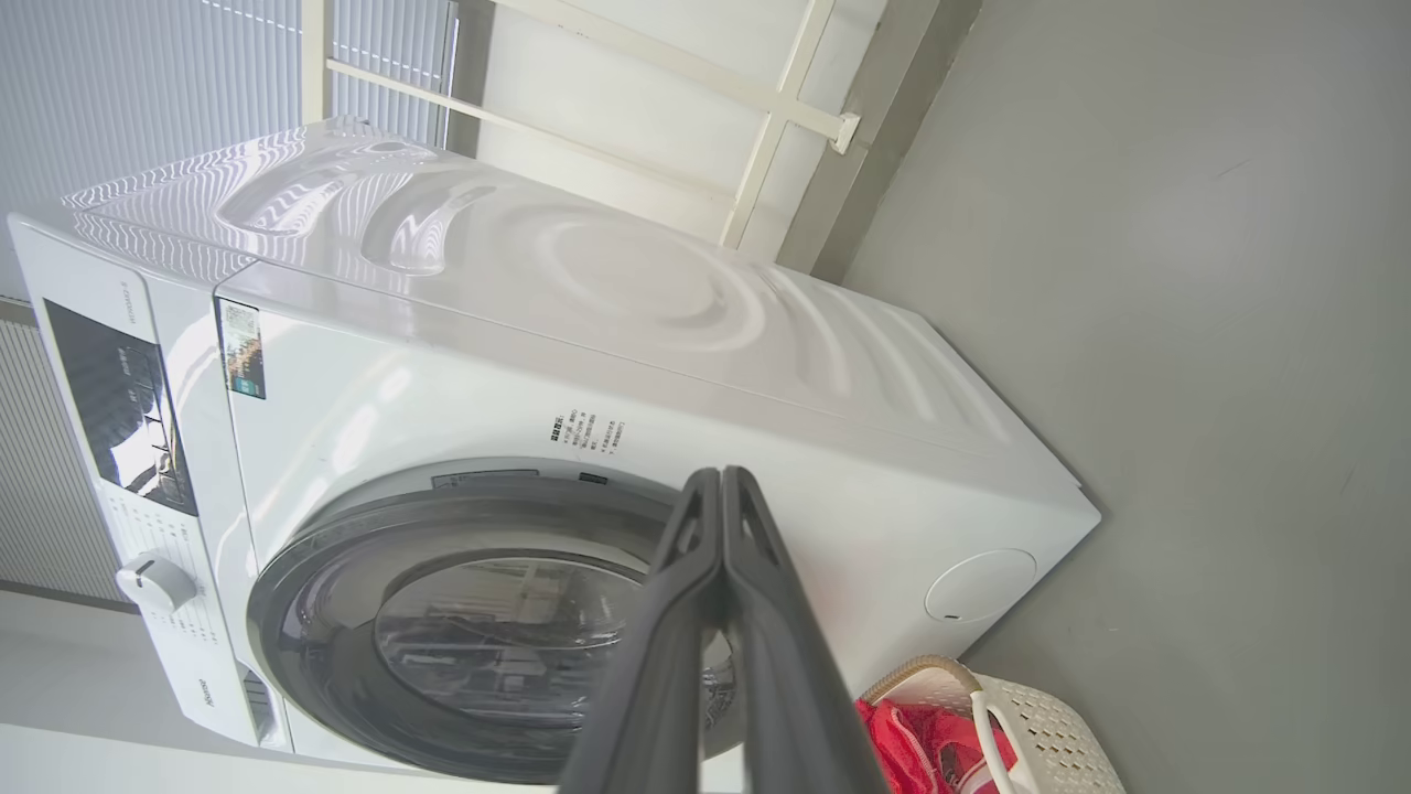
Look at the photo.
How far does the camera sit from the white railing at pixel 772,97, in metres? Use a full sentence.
Looking through the camera, the white railing at pixel 772,97 is about 1.097m away.
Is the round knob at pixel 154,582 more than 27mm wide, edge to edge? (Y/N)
Y.
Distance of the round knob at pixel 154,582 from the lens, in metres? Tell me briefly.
The depth of the round knob at pixel 154,582 is 0.408m.
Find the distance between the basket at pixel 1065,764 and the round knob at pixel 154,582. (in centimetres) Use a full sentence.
The Euclidean distance from the basket at pixel 1065,764 to the round knob at pixel 154,582 measures 71.6cm.
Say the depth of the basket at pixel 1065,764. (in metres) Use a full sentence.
The distance from the camera to the basket at pixel 1065,764 is 0.395m.
